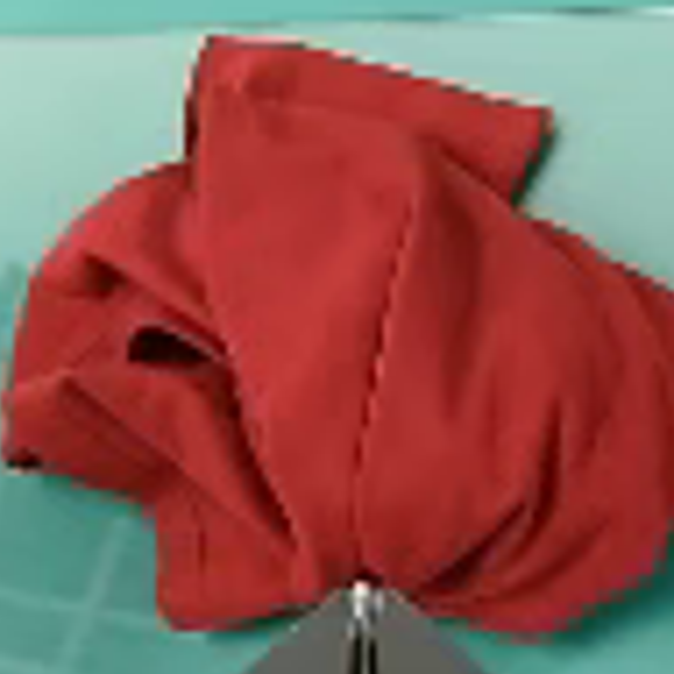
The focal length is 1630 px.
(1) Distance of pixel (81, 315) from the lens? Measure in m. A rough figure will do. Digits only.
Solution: 0.70
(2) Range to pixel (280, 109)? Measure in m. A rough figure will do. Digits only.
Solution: 0.67
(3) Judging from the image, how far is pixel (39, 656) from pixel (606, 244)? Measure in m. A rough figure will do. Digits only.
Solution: 0.28
